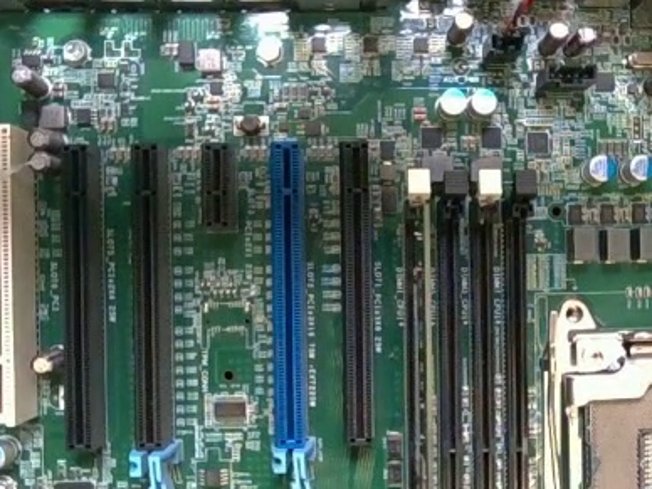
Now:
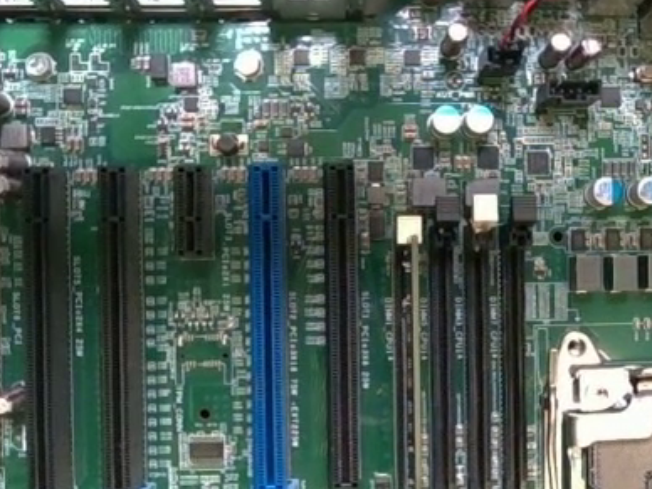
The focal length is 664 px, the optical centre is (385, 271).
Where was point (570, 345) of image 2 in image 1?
[568, 312]
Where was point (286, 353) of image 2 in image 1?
[304, 319]
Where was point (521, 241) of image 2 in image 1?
[523, 213]
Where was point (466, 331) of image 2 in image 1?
[471, 299]
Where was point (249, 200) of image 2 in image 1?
[271, 176]
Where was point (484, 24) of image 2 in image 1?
[488, 14]
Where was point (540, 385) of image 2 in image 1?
[540, 349]
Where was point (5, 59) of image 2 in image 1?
[44, 46]
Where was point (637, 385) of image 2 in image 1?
[630, 349]
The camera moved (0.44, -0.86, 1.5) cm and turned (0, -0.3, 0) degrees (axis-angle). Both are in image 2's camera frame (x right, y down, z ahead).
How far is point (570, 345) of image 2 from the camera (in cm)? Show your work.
Same point in image 1: (568, 312)
Lens distortion: small
Corrected for the turn = (568, 312) rotated by (0, 0.3, 0) degrees = (572, 312)
Parallax in y = 312 - 345 = -33 px
Pixels from centre = 312 - 271 = 41 px
Depth = (focal length * move down - pixels from centre * move ahead) / parallax = (664 * (-0.86) - 41 * 1.5) / (-33) = (-571.04 - 61.5) / (-33) = -632.54 / (-33) = 19.2 cm
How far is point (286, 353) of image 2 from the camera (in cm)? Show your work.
Same point in image 1: (304, 319)
Lens distortion: small
Corrected for the turn = (304, 319) rotated by (0, 0.3, 0) degrees = (308, 319)
Parallax in y = 319 - 353 = -34 px
Pixels from centre = 319 - 271 = 48 px
Depth = (focal length * move down - pixels from centre * move ahead) / parallax = (664 * (-0.86) - 48 * 1.5) / (-34) = (-571.04 - 72) / (-34) = -643.04 / (-34) = 18.9 cm
